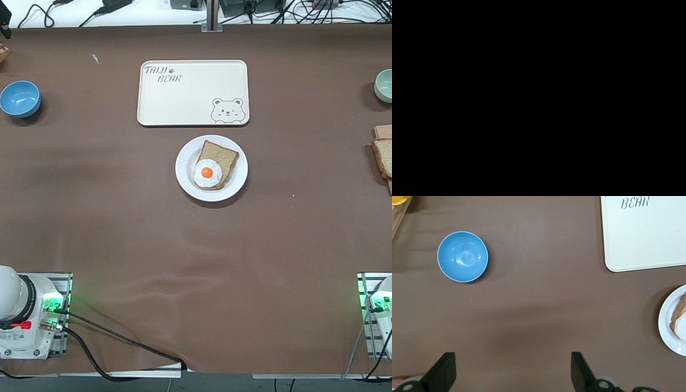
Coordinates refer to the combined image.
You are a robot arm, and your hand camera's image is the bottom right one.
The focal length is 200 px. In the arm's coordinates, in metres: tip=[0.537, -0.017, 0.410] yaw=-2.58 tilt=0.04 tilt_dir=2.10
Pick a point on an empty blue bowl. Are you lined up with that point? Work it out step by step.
Empty blue bowl: at (463, 256)
Spot straight below the gripper: (523, 285)
Error right in the image ≈ -0.169 m
Error up in the image ≈ 0.088 m
Image right, in the arm's axes = (cos(yaw), sin(yaw)) = (cos(-2.58), sin(-2.58)) = (-0.846, -0.533)
Image up, in the arm's axes = (-sin(yaw), cos(yaw)) = (0.533, -0.846)
Move = error right · image right + error up · image up = -0.169 · (-0.846, -0.533) + 0.088 · (0.533, -0.846) = (0.190, 0.016) m
Goal = tip + move = (0.537, -0.017) + (0.190, 0.016) = (0.727, -0.001) m
Length of the move = √(0.190² + 0.016²) = 0.191 m
Lined up (within 0.02 m)? 0.191 ≥ 0.02, so no
